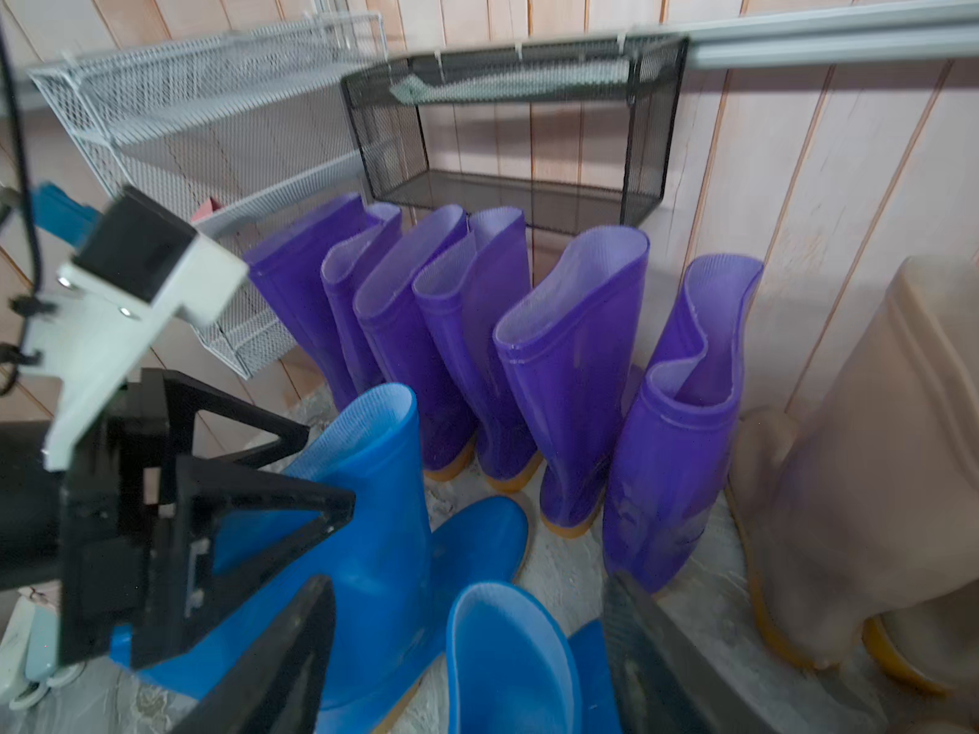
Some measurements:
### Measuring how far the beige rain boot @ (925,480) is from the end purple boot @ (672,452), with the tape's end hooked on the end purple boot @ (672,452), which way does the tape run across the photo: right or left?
right

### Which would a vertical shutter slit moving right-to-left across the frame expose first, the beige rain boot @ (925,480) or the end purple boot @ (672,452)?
the beige rain boot

